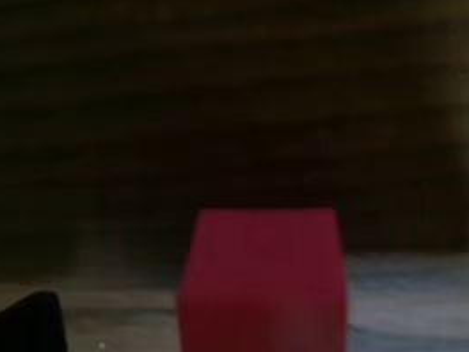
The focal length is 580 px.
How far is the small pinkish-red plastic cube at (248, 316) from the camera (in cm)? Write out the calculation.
Actual size ≈ 2.3 cm
Endpoints: (178, 318), (347, 315)
Size in the image = √((347 − 178)² + (318 − 315)²) = 169 px
Distance from the camera = focal length × actual size ÷ size in the image = 580 × 2.3 ÷ 169 = 7.9 cm
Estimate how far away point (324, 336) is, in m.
0.080
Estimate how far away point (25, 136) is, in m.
0.105
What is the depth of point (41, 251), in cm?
11.2
